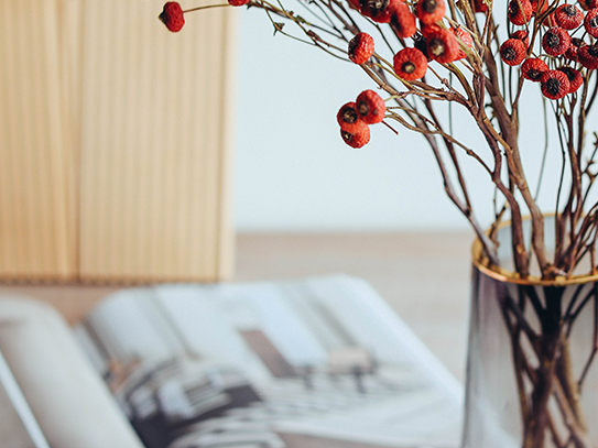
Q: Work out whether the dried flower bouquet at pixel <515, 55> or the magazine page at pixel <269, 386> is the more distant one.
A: The magazine page
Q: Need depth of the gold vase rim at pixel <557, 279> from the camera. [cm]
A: 104 centimetres
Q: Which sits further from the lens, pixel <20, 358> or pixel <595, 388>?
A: Pixel <20, 358>
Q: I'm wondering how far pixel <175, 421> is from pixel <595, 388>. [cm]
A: 40 centimetres
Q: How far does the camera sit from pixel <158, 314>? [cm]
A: 150 centimetres
